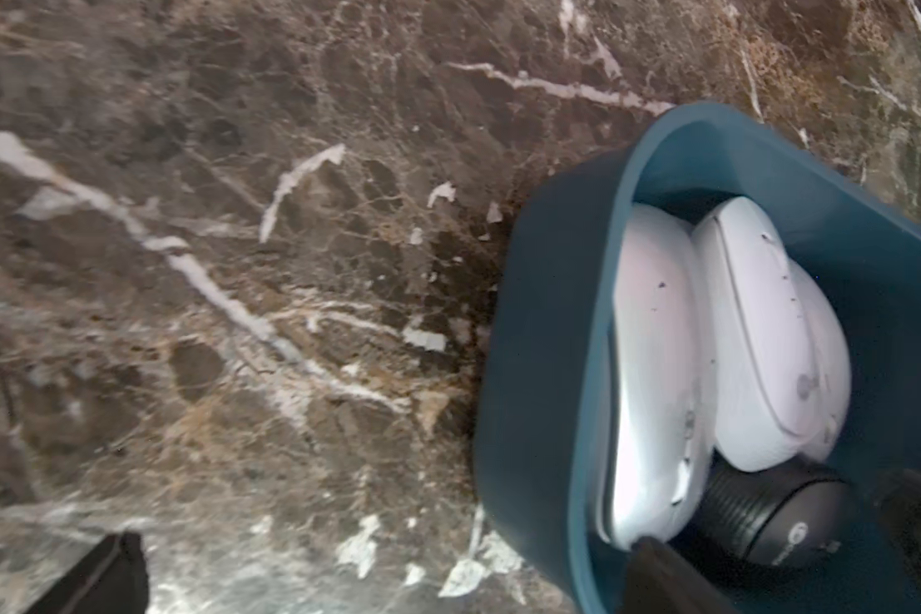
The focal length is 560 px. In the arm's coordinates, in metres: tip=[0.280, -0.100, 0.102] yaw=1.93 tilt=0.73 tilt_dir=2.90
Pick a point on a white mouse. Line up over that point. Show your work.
White mouse: at (772, 403)
Going straight down, the gripper lands at: (250, 454)
Offset right in the image ~ 0.173 m
Offset up in the image ~ 0.010 m
Image right, in the arm's axes = (cos(yaw), sin(yaw)) = (cos(1.93), sin(1.93)) = (-0.352, 0.936)
Image up, in the arm's axes = (-sin(yaw), cos(yaw)) = (-0.936, -0.352)
Move = offset right * image right + offset up * image up = 0.173 * (-0.352, 0.936) + 0.010 * (-0.936, -0.352) = (-0.070, 0.158) m
Goal = tip + move = (0.280, -0.100) + (-0.070, 0.158) = (0.210, 0.058) m
Length of the move = sqrt((-0.070)**2 + 0.158**2) = 0.173 m
Lined up before moving (within 0.02 m)? 0.173 >= 0.02, so no
